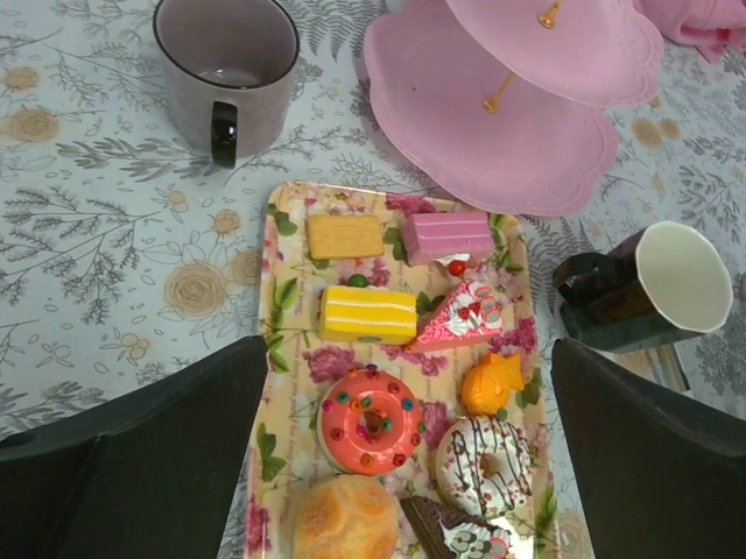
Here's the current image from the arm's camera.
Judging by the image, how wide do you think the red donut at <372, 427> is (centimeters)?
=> Approximately 6.6 centimeters.
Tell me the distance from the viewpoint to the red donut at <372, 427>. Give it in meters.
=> Approximately 0.323 meters.
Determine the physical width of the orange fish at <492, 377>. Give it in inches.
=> Approximately 1.4 inches.
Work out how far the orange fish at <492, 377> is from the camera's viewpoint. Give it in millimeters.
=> Approximately 369 millimeters.
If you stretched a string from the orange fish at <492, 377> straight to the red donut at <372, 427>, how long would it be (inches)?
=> Approximately 3.9 inches.
